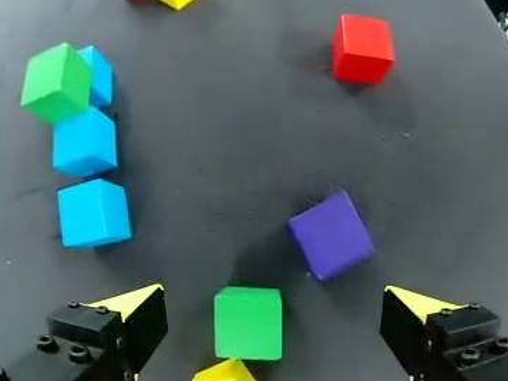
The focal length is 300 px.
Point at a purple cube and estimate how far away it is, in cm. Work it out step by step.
Position in the image: (333, 238)
Edges: (315, 206), (348, 266)
Apparent size = √((348 - 315)² + (266 - 206)²) = 68 px
Actual size ≈ 3.1 cm
Distance = focal length · actual size / apparent size = 300 · 3.1 / 68 = 13.7 cm
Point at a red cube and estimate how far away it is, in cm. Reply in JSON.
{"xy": [364, 53], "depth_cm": 14.8}
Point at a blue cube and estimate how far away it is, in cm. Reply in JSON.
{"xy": [93, 206], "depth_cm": 13.0}
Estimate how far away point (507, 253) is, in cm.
15.5
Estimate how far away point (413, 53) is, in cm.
18.3
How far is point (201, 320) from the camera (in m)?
0.148
